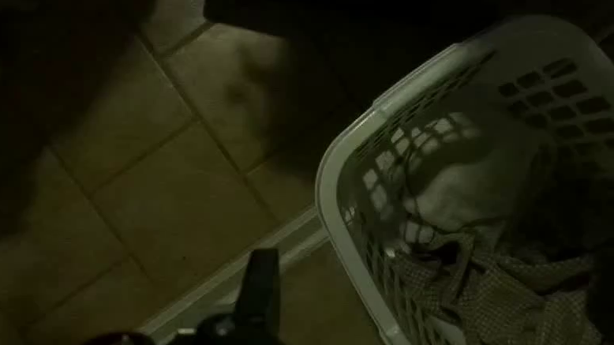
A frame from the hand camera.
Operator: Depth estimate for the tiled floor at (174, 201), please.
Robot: In camera coordinates, the tiled floor at (174, 201) has a depth of 140.6 cm.
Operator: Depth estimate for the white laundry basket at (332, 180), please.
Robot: In camera coordinates, the white laundry basket at (332, 180) has a depth of 70.4 cm.
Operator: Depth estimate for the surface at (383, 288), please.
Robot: In camera coordinates, the surface at (383, 288) has a depth of 79.3 cm.
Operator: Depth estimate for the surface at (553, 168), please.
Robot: In camera coordinates, the surface at (553, 168) has a depth of 90.7 cm.
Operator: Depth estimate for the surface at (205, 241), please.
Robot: In camera coordinates, the surface at (205, 241) has a depth of 141.1 cm.
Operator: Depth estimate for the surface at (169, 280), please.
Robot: In camera coordinates, the surface at (169, 280) has a depth of 141.9 cm.
